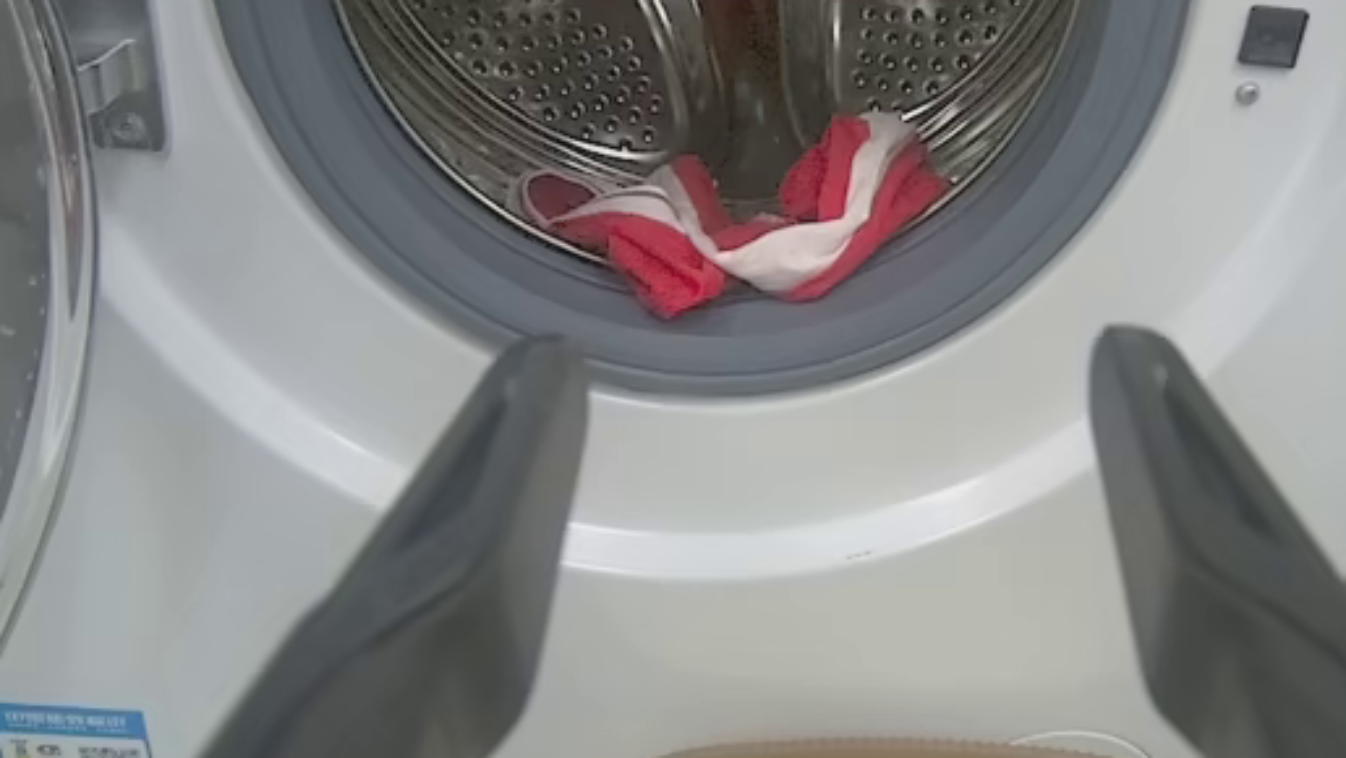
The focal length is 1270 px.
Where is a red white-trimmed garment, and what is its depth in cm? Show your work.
Location: (861, 186)
Edges: (597, 250), (944, 186)
Size in the image = √((944 - 597)² + (250 - 186)²) = 353 px
Physical size ≈ 15.5 cm
Distance = focal length × physical size / size in the image = 1270 × 15.5 / 353 = 55.8 cm
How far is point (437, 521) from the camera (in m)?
0.09
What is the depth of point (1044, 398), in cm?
53.4
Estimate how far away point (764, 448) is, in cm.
53.6
